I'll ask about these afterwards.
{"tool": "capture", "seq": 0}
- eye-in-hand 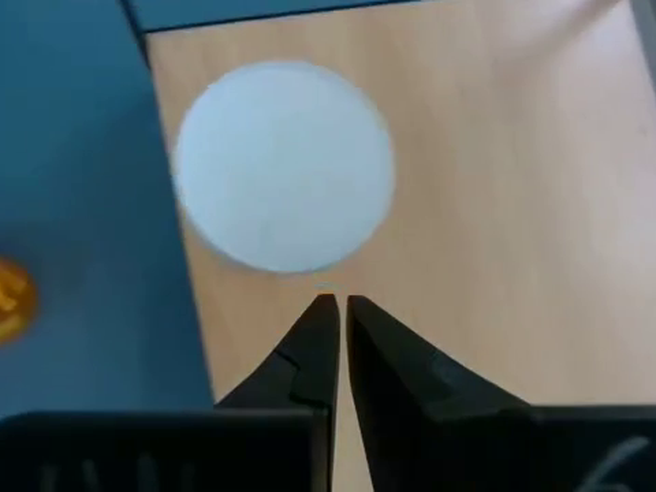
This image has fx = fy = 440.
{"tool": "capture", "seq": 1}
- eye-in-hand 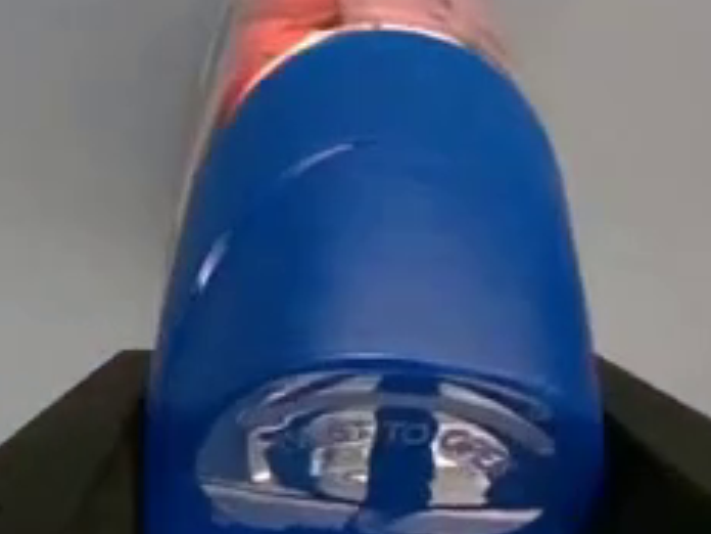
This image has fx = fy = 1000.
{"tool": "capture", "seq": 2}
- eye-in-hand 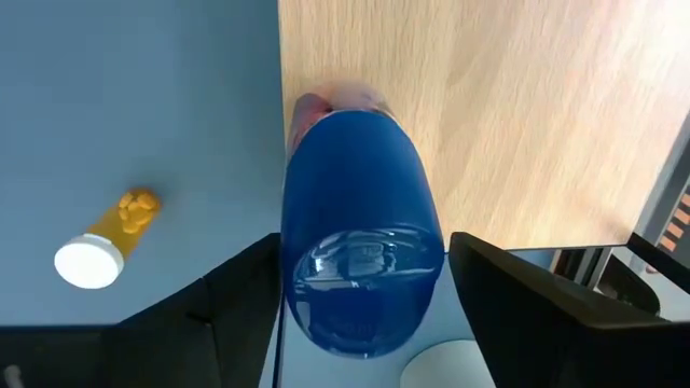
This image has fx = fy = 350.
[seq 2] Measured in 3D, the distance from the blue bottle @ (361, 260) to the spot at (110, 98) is 180 millimetres.
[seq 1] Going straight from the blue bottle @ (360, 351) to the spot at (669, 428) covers 30 millimetres.
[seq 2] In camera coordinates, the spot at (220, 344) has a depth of 61 millimetres.
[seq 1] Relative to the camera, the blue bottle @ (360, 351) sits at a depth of 76 millimetres.
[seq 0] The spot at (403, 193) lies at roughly 166 millimetres from the camera.
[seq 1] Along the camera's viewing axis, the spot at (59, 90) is 154 millimetres out.
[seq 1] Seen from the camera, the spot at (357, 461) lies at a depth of 80 millimetres.
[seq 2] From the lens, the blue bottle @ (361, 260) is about 80 millimetres away.
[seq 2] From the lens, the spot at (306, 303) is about 83 millimetres away.
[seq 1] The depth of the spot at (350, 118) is 92 millimetres.
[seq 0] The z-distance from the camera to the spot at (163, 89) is 150 millimetres.
